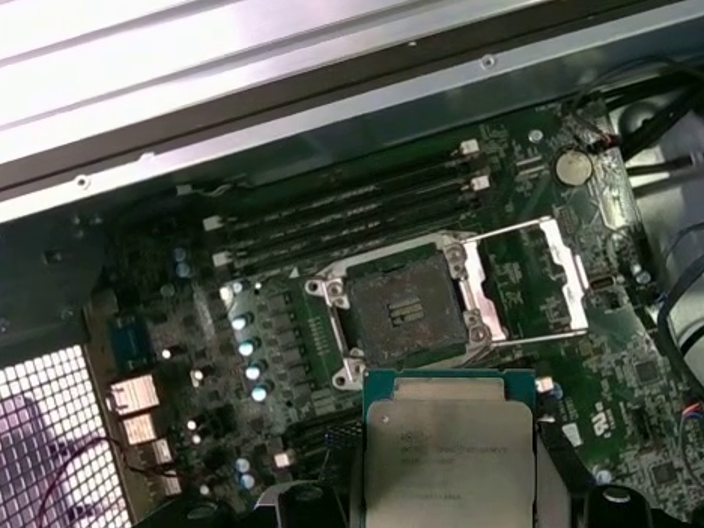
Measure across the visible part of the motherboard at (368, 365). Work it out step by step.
Real size ≈ 28.6 cm
Endpoints: (121, 421), (633, 306)
Size in the image = sqrt((633 - 121)^2 + (421 - 306)^2) = 525 px
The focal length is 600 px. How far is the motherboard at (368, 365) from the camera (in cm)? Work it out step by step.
Distance = focal length * real size / size in the image = 600 * 28.6 / 525 = 32.7 cm
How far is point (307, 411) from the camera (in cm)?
33.9
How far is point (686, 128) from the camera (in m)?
0.36
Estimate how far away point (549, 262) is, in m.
0.34
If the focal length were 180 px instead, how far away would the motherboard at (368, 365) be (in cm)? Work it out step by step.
Distance = focal length * real size / size in the image = 180 * 28.6 / 525 = 9.8 cm
